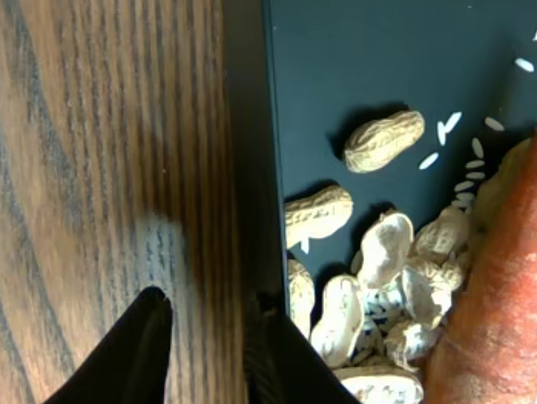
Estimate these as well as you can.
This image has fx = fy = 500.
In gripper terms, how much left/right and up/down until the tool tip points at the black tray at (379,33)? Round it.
Right: 4 centimetres, then up: 4 centimetres.
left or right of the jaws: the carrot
Right.
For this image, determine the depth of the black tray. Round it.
13 centimetres.
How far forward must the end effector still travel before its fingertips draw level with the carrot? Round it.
2 centimetres.
